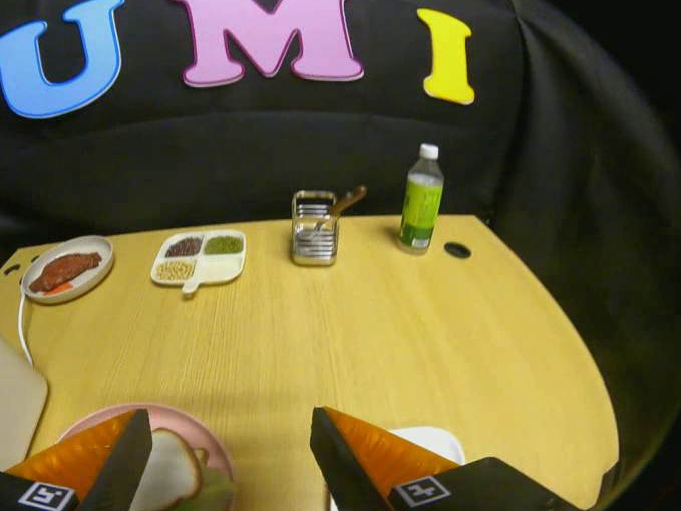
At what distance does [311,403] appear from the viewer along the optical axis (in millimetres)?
329

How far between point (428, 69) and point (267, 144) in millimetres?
427

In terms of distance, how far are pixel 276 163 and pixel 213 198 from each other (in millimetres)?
162

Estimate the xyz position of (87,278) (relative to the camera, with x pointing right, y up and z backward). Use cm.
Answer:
(-43.9, -3.8, -45.3)

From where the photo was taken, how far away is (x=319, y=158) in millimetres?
674

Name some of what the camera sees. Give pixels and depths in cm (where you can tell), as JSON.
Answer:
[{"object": "pink plate", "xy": [194, 432], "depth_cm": 25.5}, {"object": "green bottle", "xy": [421, 200], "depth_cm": 52.8}, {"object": "wooden table", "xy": [305, 346], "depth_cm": 39.8}, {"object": "wire cutlery holder", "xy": [314, 228]}, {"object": "white tray", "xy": [435, 439], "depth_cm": 29.0}]

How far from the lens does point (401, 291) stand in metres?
0.51

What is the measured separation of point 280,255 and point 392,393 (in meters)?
0.33

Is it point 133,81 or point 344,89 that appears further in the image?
point 344,89

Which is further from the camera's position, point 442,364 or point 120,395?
point 442,364

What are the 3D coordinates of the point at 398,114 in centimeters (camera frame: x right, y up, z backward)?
(15.0, 34.8, -66.0)

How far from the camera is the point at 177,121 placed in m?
0.54

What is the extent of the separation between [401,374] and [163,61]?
70.8cm

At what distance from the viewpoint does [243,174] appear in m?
0.65

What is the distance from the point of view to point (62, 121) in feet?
1.46

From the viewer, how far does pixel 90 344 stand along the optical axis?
0.34 m

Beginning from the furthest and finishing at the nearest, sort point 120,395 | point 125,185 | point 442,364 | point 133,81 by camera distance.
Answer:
1. point 125,185
2. point 133,81
3. point 442,364
4. point 120,395

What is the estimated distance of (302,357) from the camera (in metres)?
0.38
